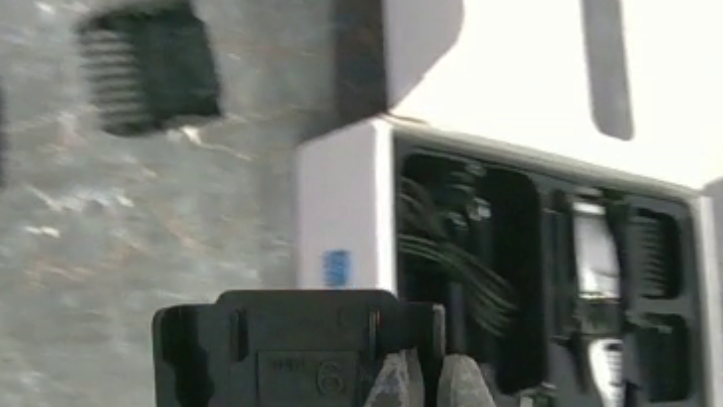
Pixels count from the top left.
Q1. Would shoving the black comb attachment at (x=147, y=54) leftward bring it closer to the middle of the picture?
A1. No.

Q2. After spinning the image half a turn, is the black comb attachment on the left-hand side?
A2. No.

